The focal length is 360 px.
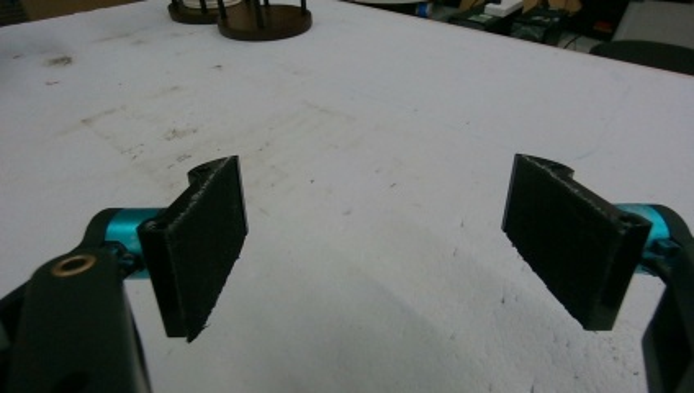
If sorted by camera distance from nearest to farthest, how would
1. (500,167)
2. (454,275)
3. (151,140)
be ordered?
(454,275) → (500,167) → (151,140)

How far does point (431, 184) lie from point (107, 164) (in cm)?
19.0

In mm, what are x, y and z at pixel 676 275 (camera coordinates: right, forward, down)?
(61, 66, 15)

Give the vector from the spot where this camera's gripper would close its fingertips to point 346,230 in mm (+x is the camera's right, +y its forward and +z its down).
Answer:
(-9, 57, 10)

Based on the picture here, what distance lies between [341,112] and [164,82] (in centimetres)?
15.9

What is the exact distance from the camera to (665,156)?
0.211m

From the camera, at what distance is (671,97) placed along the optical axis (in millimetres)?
267

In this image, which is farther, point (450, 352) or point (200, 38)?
point (200, 38)

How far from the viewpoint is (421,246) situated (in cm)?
16.2

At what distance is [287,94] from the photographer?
278 millimetres

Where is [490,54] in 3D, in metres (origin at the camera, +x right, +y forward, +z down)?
(0.136, 0.336, -0.134)

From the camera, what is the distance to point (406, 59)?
1.079 ft

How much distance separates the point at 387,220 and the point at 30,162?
0.216 m

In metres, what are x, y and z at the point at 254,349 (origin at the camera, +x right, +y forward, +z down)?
(-0.033, 0.127, 0.055)

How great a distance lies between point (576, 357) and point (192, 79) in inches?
12.56

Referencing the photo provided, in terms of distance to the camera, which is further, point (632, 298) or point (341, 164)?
point (341, 164)

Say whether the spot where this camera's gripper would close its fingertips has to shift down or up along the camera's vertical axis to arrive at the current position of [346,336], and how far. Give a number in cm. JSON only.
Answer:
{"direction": "down", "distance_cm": 4.5}

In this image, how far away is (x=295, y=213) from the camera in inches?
7.00

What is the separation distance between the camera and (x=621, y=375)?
0.390 feet

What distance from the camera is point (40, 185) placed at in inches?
7.74

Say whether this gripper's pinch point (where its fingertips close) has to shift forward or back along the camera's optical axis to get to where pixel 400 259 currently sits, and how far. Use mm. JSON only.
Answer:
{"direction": "forward", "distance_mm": 44}

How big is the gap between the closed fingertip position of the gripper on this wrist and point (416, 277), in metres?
0.050

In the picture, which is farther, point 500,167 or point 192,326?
point 500,167

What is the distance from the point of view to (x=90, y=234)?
0.078m

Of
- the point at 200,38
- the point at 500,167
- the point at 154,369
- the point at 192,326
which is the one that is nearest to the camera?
the point at 192,326

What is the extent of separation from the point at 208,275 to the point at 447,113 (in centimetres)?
21.2

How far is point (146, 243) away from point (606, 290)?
0.308 ft
